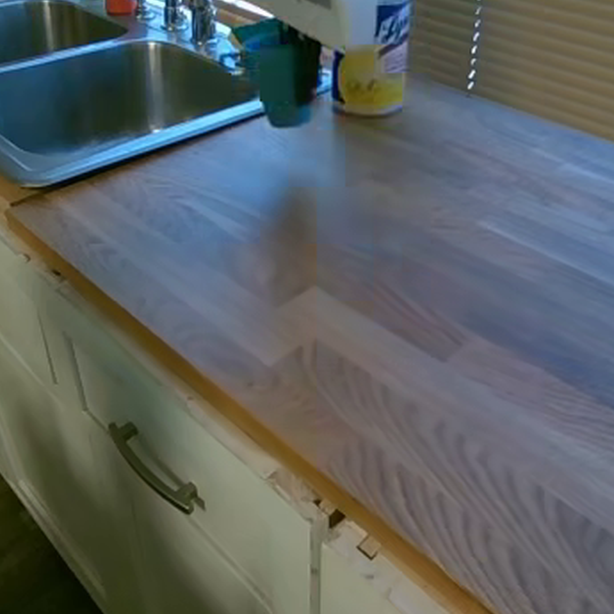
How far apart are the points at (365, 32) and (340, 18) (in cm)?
2.8
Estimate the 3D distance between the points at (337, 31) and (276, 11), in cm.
10.5
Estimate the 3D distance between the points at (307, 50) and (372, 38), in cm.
9.5
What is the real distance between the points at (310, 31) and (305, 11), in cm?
2.0
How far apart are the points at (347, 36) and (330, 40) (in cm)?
3.4
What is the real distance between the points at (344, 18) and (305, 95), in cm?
14.5
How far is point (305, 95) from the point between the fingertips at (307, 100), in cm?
2.0
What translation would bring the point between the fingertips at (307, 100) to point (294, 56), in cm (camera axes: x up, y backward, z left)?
4.4, 3.5, 1.3
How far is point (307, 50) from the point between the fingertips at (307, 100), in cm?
7.3
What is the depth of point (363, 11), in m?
0.66
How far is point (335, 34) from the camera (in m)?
0.69
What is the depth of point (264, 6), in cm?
77.6
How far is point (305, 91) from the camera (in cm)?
78.9
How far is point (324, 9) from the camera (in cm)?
68.9
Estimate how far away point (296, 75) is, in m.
0.79
